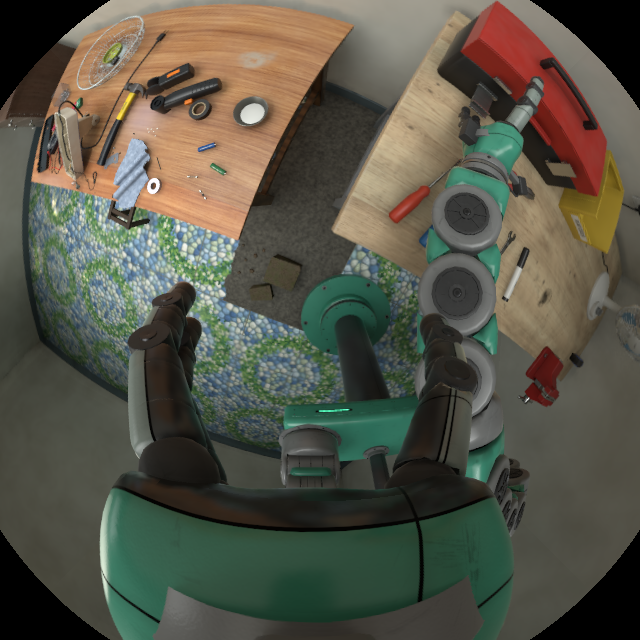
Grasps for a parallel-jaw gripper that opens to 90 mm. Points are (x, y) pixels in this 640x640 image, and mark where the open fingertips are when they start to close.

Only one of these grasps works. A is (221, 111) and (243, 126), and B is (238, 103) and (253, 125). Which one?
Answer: B

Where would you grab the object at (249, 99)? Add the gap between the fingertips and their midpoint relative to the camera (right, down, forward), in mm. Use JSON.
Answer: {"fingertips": [[231, 111], [254, 127]], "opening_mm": 87, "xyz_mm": [-194, -504, 400]}

